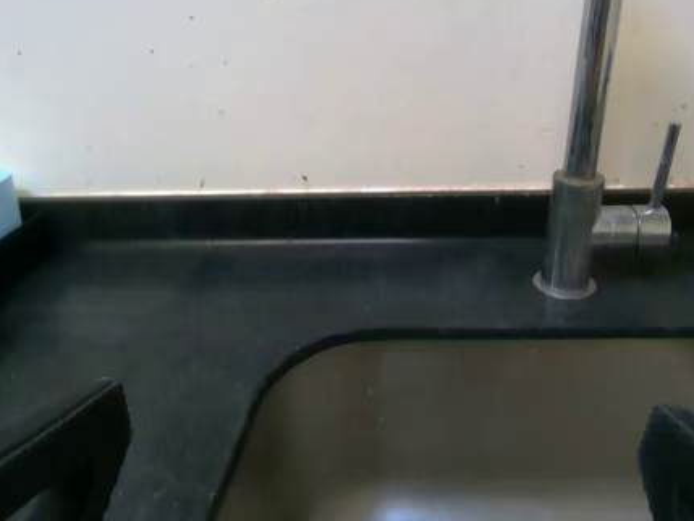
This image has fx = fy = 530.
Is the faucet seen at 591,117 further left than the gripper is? no
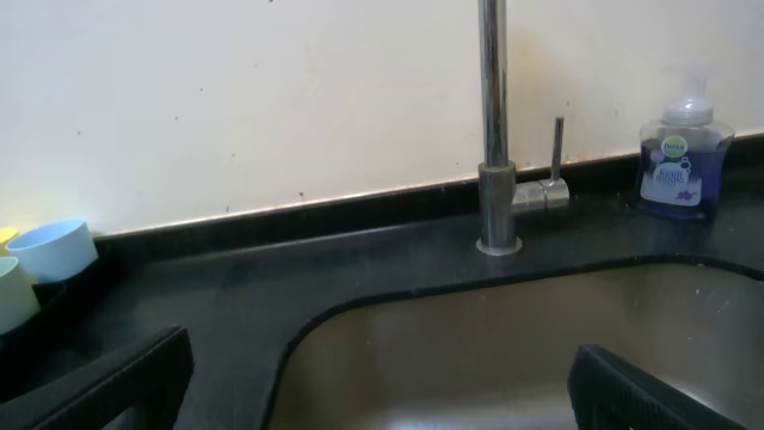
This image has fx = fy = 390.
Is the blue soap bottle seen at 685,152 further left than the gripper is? no
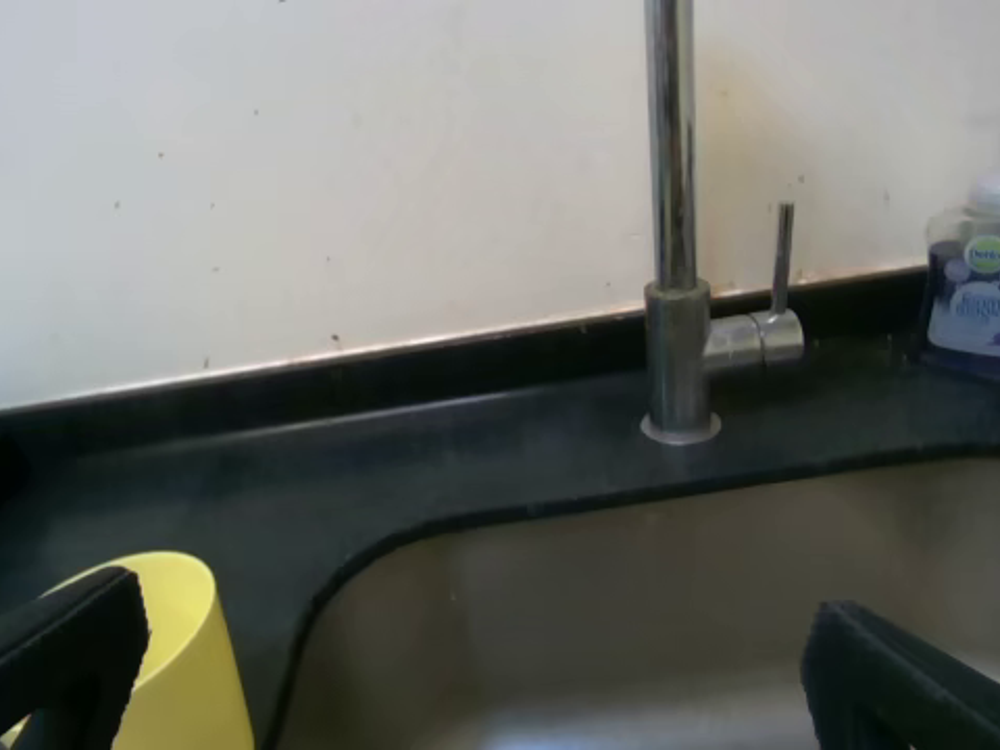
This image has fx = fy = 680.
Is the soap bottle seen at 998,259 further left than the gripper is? no
